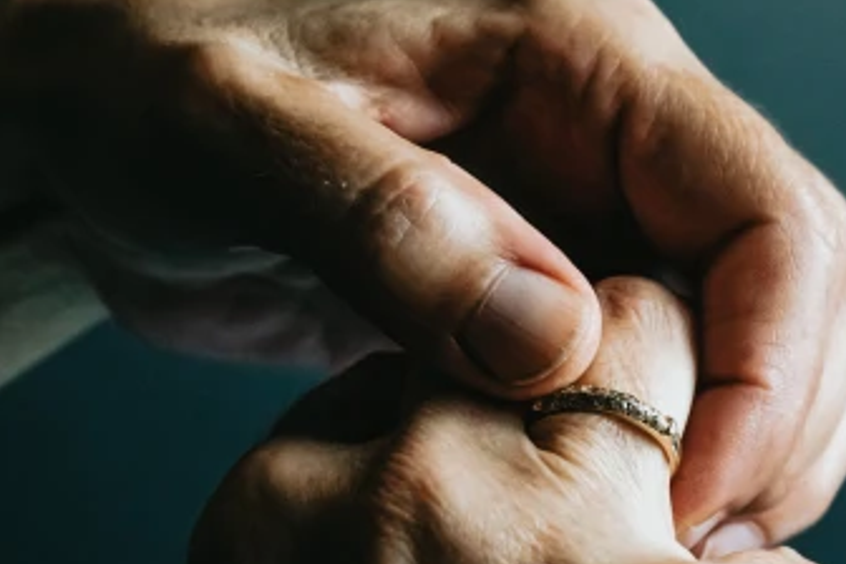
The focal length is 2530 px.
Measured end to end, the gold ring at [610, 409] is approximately 19 millimeters.
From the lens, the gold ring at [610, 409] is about 335 millimeters away.
